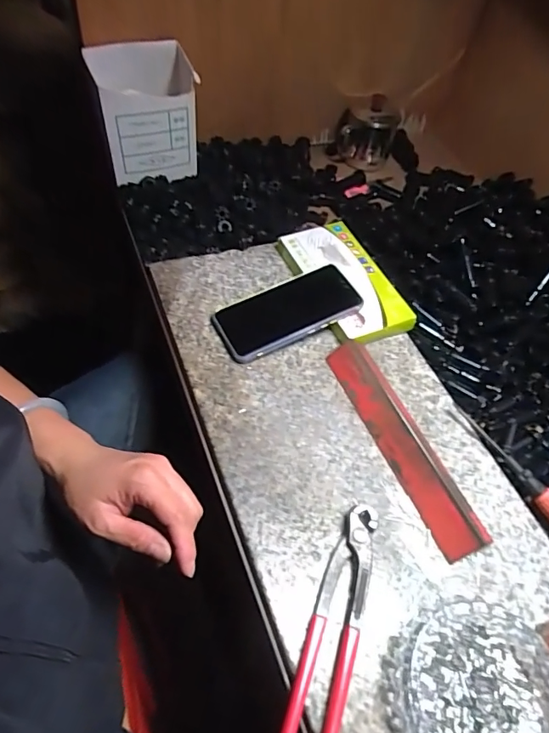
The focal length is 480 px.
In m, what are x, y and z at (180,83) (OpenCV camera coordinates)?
(-0.115, -0.346, 0.590)

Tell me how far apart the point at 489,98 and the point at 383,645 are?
0.842 m

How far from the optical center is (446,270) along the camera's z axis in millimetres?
607

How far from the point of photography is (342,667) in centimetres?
35.6

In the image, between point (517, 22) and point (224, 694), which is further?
point (224, 694)

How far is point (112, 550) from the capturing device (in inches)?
36.70

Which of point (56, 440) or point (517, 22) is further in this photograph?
point (517, 22)

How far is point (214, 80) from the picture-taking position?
66.1cm

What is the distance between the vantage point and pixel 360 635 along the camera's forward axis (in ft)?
1.197

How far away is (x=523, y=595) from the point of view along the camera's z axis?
407 millimetres

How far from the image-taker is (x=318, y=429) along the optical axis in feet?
1.564

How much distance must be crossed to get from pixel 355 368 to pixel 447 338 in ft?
0.499

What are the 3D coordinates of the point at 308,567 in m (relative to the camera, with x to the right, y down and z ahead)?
(0.028, 0.167, 0.399)

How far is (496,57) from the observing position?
748 millimetres

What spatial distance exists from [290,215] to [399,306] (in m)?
0.228

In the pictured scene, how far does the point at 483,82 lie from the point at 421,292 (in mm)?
455

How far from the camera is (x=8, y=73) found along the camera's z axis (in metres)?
0.941

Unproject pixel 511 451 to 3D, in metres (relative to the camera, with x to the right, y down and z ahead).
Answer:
(0.238, 0.085, 0.485)

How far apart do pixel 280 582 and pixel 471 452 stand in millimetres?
233

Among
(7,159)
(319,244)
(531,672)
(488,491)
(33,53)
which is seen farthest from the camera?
(7,159)

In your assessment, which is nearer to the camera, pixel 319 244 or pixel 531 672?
pixel 531 672

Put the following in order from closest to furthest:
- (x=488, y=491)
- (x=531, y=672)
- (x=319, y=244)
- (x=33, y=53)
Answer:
(x=531, y=672) → (x=488, y=491) → (x=319, y=244) → (x=33, y=53)

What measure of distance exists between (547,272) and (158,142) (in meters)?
0.506
